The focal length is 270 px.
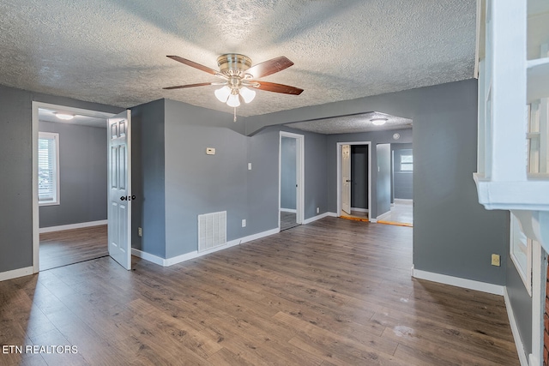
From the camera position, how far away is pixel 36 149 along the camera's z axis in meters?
3.43

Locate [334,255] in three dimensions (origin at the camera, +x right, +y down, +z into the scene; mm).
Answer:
(924, 1117, 4168)

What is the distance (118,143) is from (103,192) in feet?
11.0

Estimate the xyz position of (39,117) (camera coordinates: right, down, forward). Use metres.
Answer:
(-4.62, -1.28, 5.30)

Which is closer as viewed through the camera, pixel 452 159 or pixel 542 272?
pixel 542 272

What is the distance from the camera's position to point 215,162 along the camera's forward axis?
14.4 ft

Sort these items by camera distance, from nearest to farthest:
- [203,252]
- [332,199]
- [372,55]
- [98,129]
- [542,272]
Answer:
1. [542,272]
2. [372,55]
3. [203,252]
4. [98,129]
5. [332,199]

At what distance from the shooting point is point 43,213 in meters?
5.58

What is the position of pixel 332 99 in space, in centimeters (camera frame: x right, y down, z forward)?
(79, -114, 365)

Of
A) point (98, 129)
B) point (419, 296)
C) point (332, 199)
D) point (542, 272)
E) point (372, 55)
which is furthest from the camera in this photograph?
point (332, 199)

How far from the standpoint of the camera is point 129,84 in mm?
3053

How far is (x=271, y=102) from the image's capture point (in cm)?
382

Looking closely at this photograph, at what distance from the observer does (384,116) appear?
4.80 meters

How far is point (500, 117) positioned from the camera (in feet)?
2.04

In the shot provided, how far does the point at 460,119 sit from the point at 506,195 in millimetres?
2889

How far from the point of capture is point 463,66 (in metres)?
2.54

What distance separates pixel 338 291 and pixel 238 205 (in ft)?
7.98

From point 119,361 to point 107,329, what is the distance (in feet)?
1.56

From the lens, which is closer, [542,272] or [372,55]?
[542,272]

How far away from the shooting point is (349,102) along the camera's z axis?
3.69m

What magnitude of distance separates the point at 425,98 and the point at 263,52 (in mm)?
2101

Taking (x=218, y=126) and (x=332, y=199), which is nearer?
(x=218, y=126)

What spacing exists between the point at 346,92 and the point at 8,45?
3.19 meters
